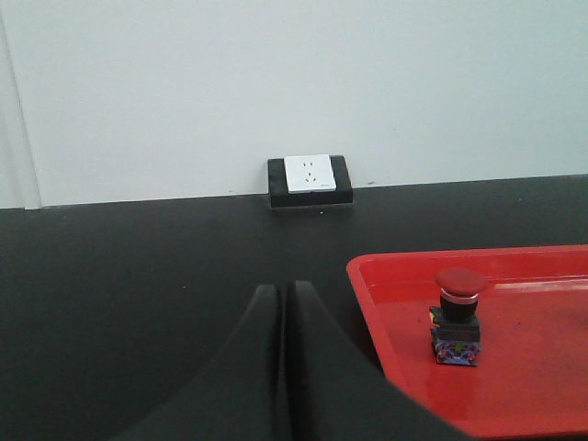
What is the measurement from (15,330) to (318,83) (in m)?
0.604

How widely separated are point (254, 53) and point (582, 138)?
665 millimetres

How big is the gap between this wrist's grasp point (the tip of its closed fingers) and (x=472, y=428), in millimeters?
234

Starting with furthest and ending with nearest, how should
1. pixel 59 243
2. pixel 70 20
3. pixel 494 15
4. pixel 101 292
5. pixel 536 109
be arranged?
pixel 536 109, pixel 494 15, pixel 70 20, pixel 59 243, pixel 101 292

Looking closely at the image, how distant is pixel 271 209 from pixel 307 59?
0.906 ft

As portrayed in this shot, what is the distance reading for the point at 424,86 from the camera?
843mm

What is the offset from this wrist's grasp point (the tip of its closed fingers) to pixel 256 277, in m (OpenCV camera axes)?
(-0.034, 0.065, 0.437)

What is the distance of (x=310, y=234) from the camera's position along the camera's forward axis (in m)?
0.681

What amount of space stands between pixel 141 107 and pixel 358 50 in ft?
1.325

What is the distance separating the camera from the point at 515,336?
0.422 meters

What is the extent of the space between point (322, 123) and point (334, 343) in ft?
2.579

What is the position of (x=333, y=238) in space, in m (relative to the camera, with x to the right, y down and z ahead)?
(0.074, 0.055, 0.666)

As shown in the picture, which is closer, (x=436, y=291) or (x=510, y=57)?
(x=436, y=291)

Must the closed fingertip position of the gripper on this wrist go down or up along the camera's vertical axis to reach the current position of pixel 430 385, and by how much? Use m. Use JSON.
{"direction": "down", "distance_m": 0.119}

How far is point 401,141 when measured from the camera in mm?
875

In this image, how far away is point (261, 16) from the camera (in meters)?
0.781

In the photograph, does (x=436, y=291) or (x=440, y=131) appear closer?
(x=436, y=291)

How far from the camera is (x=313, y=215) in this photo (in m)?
0.758

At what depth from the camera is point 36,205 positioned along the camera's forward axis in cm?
85.3

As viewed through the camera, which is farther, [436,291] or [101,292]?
[101,292]

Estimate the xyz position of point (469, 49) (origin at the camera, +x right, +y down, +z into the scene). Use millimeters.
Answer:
(336, -276, 826)

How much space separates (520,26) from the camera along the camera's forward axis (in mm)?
819

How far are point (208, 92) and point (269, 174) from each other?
0.184 m

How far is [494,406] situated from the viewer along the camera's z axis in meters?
0.342

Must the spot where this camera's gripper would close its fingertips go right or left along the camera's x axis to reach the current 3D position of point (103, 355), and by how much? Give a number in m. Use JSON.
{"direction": "left", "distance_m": 0.168}

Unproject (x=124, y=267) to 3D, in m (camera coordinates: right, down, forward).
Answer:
(-0.210, 0.088, 0.597)

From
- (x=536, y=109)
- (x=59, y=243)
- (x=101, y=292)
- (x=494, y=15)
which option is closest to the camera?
(x=101, y=292)
